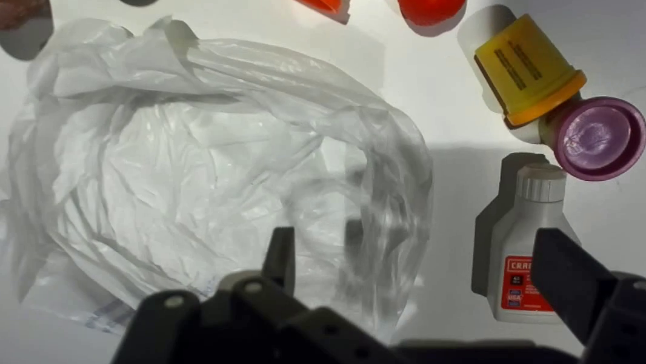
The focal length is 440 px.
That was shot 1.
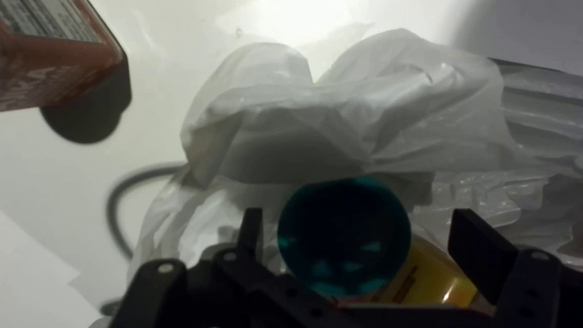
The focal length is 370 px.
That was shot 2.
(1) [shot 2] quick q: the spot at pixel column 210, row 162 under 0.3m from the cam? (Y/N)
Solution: Y
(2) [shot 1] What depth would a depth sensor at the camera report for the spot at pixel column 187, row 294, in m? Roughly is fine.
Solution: 0.11
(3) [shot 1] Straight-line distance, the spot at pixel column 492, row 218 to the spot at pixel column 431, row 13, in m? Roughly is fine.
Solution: 0.17
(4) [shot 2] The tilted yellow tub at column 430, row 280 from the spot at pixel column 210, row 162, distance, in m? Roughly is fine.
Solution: 0.11
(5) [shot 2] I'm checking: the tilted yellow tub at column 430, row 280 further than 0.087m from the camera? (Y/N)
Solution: Y
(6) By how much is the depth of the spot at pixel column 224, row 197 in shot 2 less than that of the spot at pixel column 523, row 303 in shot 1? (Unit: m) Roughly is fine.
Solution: 0.14
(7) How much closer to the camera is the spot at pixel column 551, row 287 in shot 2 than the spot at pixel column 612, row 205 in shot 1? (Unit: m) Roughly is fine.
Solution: 0.24
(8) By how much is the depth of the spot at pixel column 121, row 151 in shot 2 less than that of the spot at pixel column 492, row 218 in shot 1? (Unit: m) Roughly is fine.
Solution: 0.15
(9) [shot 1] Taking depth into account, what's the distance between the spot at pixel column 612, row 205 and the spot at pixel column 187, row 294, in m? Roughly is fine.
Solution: 0.33
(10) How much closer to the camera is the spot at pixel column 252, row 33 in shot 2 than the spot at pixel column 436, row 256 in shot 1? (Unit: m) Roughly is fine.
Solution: 0.19
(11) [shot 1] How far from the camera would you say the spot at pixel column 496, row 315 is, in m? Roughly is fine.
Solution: 0.33
